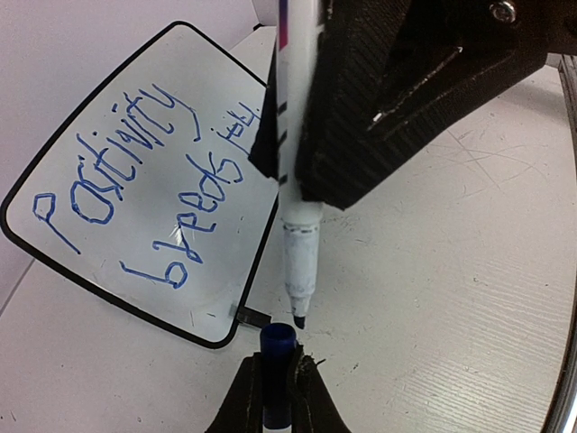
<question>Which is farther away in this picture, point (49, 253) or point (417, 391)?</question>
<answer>point (417, 391)</answer>
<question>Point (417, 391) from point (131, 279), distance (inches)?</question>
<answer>9.5 inches</answer>
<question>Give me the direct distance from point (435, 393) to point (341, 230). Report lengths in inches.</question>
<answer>7.2 inches</answer>
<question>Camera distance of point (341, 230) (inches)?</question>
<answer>12.1 inches</answer>
